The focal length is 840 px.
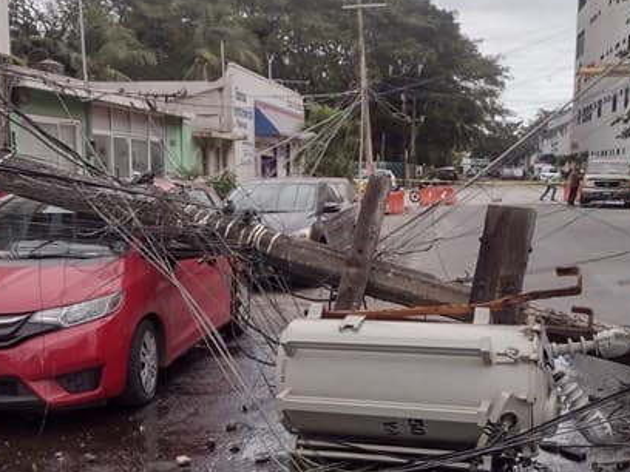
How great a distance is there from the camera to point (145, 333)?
644 centimetres

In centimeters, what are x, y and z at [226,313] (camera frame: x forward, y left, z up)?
(838, 89, -78)

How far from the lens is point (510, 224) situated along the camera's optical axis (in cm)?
557

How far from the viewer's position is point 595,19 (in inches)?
2468

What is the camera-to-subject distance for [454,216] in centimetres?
2429

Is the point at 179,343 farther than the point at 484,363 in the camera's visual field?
Yes

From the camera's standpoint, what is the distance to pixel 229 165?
3289 cm

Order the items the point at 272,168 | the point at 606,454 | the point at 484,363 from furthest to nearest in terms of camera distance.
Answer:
the point at 272,168 > the point at 606,454 > the point at 484,363

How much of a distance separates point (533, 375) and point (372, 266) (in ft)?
7.07

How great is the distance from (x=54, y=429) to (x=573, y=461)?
3.59m

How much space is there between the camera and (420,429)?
4501mm

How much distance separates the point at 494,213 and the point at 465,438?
1.76 meters

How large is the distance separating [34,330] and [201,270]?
90.7 inches

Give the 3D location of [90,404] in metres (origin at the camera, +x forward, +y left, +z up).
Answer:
(5.90, 1.60, -1.20)

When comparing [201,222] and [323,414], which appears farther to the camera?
[201,222]

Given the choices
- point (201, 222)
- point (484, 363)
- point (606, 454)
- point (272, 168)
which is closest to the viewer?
point (484, 363)

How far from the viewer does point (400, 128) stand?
6060 cm

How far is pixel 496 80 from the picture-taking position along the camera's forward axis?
60.5m

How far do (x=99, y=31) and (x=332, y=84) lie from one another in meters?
18.7

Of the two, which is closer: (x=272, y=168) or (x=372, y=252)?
(x=372, y=252)

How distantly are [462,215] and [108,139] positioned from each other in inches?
413

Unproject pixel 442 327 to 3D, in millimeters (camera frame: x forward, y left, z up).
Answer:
(4501, -685, -496)

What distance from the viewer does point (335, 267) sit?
20.8 ft
